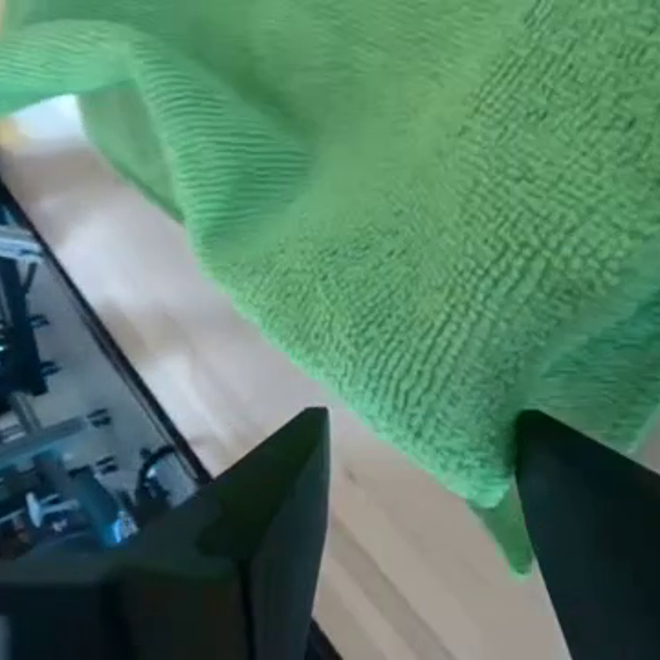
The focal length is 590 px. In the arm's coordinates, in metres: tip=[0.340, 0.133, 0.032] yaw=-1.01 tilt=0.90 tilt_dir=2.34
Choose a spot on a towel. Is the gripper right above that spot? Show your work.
Towel: at (481, 184)
Where the gripper would land: (434, 426)
Gap right in the image ≈ -0.013 m (measured parallel to the ground, though from here the point appears right of the landing spot)
Gap up in the image ≈ 0.039 m
Image right, in the arm's axes = (cos(yaw), sin(yaw)) = (cos(-1.01), sin(-1.01)) = (0.532, -0.847)
Image up, in the arm's axes = (-sin(yaw), cos(yaw)) = (0.847, 0.532)
Move = gap right × image right + gap up × image up = -0.013 × (0.532, -0.847) + 0.039 × (0.847, 0.532) = (0.026, 0.032) m
New position = tip + move = (0.340, 0.133) + (0.026, 0.032) = (0.366, 0.165) m
Distance to move = √(0.026² + 0.032²) = 0.041 m
Lined up (within 0.02 m)? 0.041 ≥ 0.02, so no
